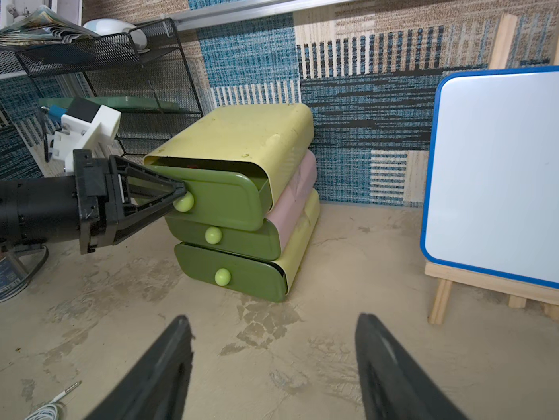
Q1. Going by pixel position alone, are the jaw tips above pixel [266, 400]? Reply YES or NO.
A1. YES

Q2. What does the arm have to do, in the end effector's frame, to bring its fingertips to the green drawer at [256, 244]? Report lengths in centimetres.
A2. left 2.8, down 15.5, forward 23.3

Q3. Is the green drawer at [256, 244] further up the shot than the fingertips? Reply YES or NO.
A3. YES

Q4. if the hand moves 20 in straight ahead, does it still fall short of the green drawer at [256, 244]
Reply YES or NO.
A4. NO

